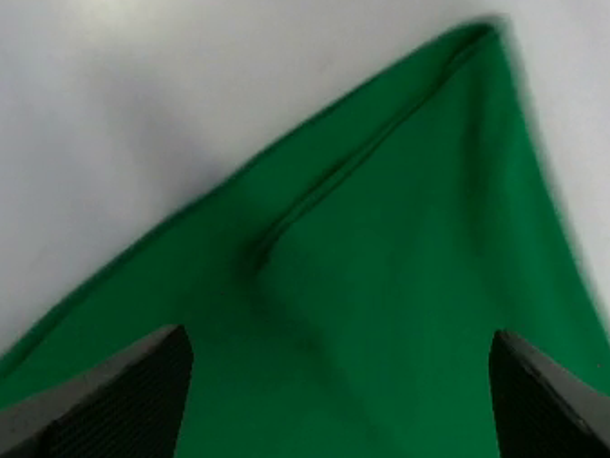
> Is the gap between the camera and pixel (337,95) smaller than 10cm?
No.
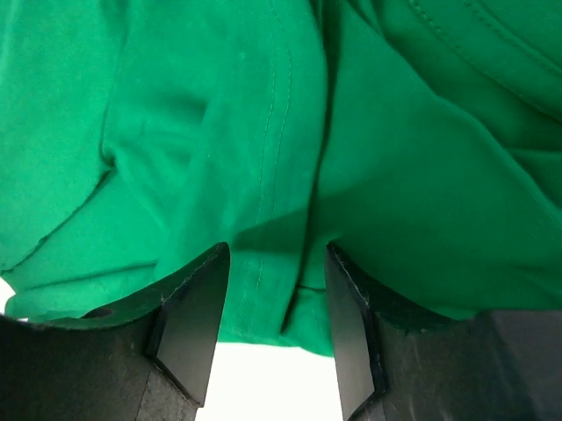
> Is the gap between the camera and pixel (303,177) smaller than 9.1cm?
No.
